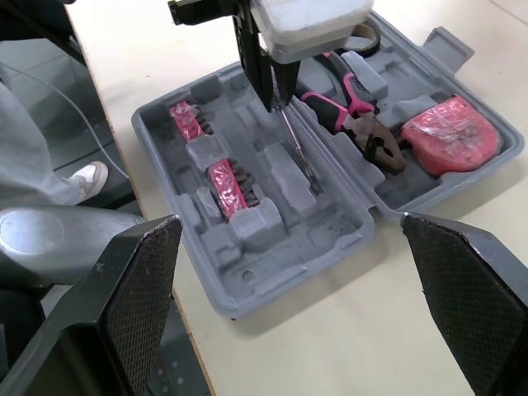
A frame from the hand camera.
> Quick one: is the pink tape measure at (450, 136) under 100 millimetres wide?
Yes.
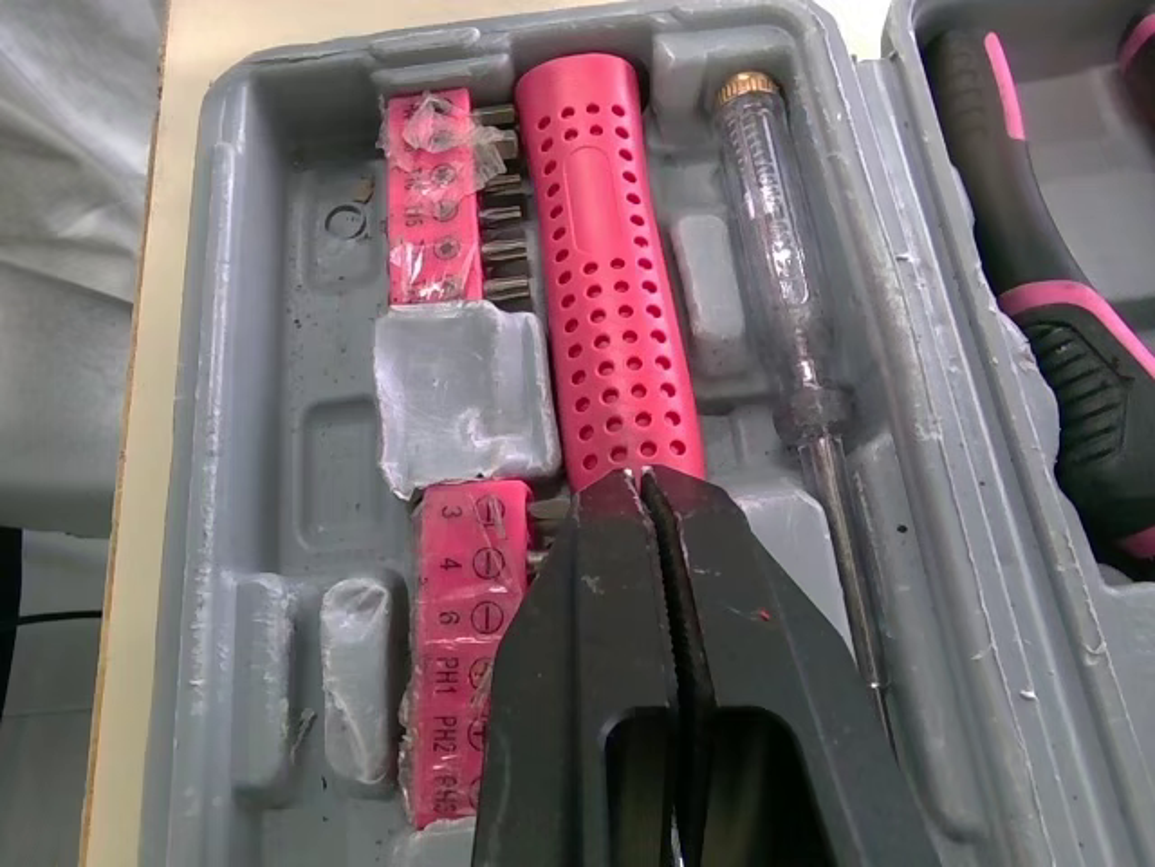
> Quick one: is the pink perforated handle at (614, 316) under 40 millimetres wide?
Yes.
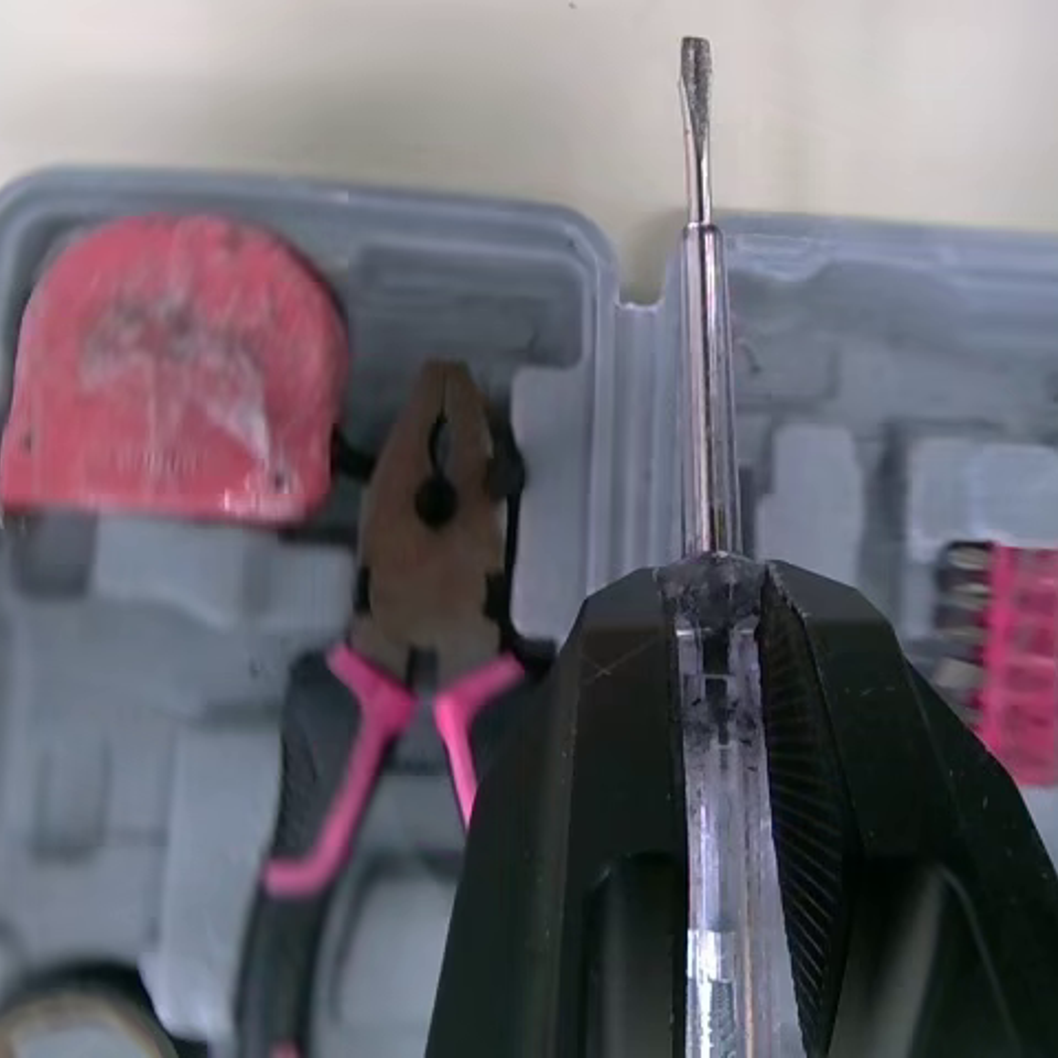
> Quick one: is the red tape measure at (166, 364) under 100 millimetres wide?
Yes.
